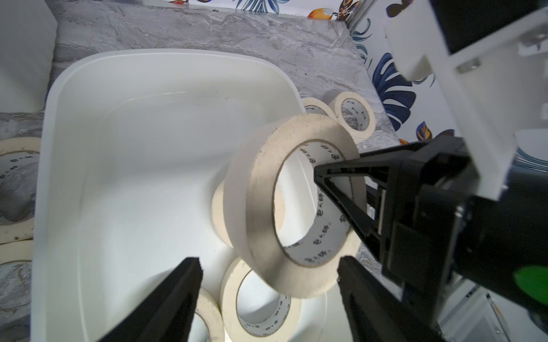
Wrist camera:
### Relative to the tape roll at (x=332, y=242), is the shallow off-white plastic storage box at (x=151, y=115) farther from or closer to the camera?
farther

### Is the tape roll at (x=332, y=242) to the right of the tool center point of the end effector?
yes

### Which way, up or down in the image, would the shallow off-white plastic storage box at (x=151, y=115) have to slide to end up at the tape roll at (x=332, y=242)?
down

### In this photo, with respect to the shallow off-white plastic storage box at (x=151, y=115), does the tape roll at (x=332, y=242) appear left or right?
right

